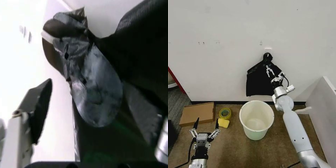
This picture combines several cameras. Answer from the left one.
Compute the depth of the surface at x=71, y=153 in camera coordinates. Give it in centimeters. 30.1 cm.
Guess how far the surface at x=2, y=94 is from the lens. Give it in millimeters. 345 mm.
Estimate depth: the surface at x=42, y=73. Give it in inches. 9.4 in.
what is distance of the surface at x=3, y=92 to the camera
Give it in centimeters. 34.1 cm.
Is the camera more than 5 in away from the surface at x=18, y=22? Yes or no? Yes.
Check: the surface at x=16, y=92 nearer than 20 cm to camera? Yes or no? No.
